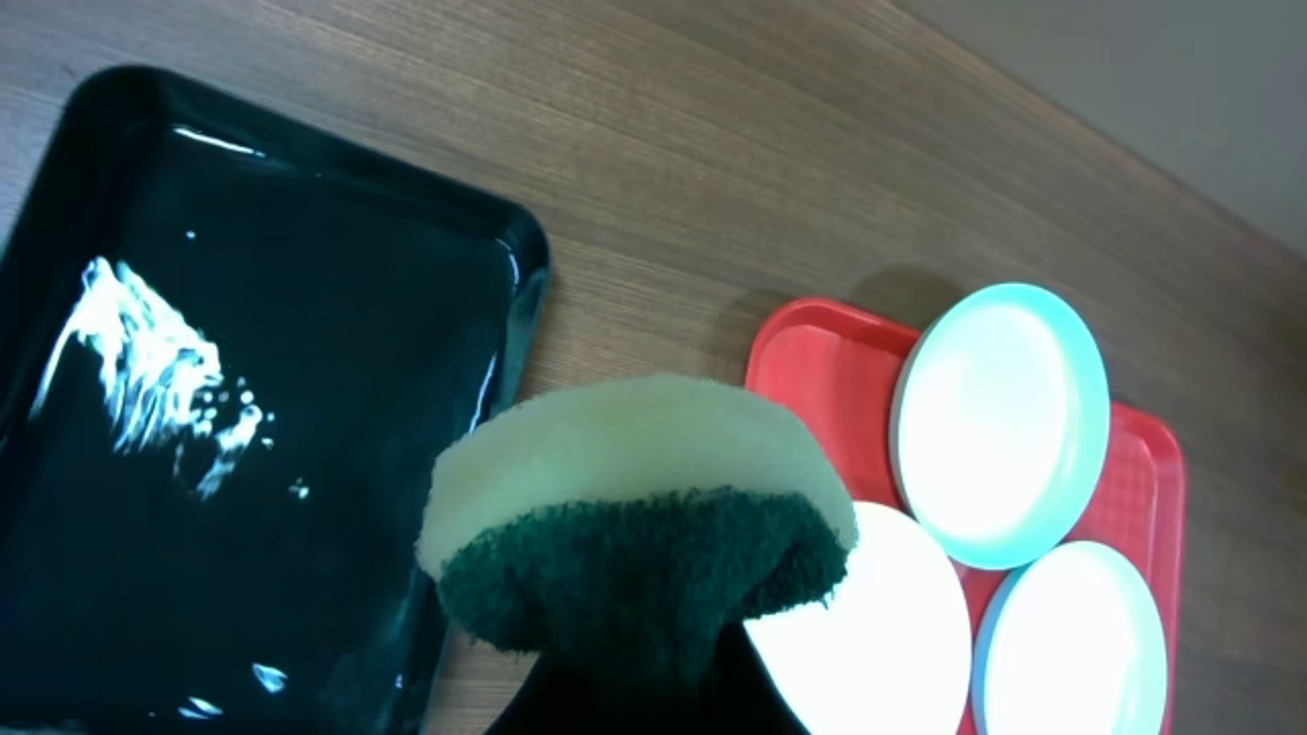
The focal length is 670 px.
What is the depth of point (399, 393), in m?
0.310
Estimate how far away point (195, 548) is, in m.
0.275
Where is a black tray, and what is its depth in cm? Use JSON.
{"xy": [219, 609], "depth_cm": 27.7}
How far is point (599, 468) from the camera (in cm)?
6.2
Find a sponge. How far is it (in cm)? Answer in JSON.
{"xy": [638, 521], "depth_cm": 6.2}
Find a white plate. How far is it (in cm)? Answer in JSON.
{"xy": [1001, 397], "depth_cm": 44.9}
